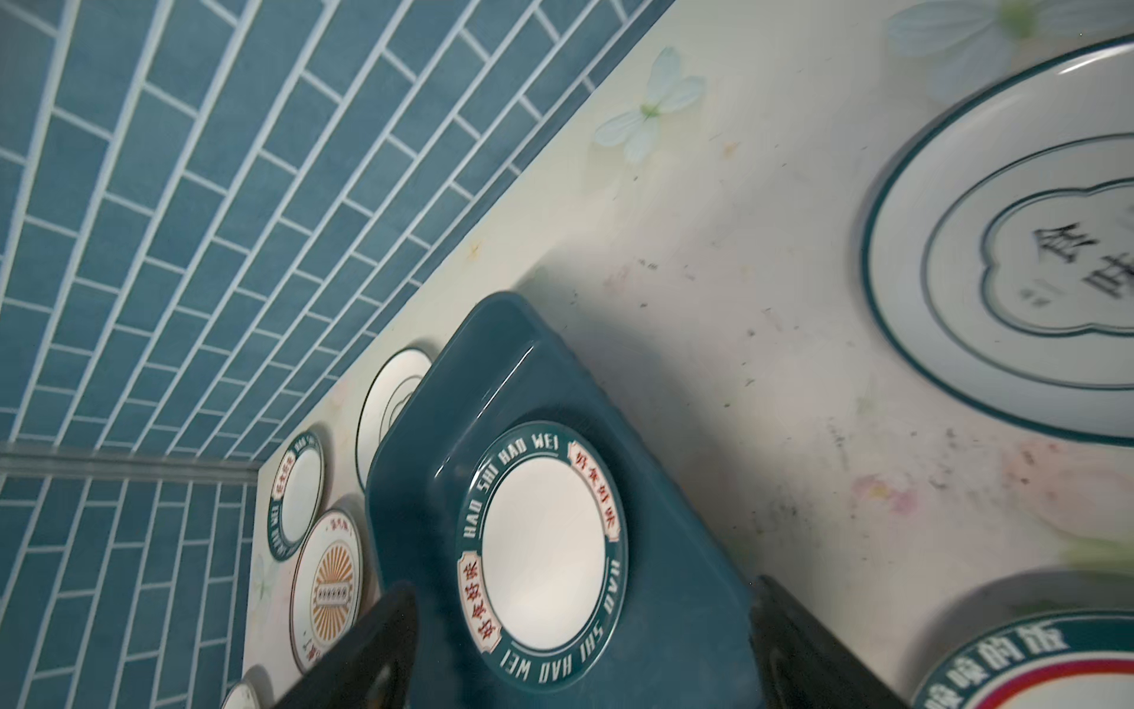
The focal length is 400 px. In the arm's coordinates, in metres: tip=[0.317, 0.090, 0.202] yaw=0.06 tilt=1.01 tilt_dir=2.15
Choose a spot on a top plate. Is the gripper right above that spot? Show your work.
Top plate: pixel (998, 249)
Going straight down, the gripper lands at: (736, 564)
Error right in the image ≈ 0.137 m
Error up in the image ≈ 0.143 m
Image right, in the arm's axes = (cos(yaw), sin(yaw)) = (cos(0.06), sin(0.06)) = (0.998, 0.060)
Image up, in the arm's axes = (-sin(yaw), cos(yaw)) = (-0.060, 0.998)
Move = error right · image right + error up · image up = 0.137 · (0.998, 0.060) + 0.143 · (-0.060, 0.998) = (0.128, 0.151) m
Goal = tip + move = (0.317, 0.090) + (0.128, 0.151) = (0.445, 0.241) m
Distance to move = √(0.128² + 0.151²) = 0.198 m
Lined up (within 0.02 m)? 0.198 ≥ 0.02, so no
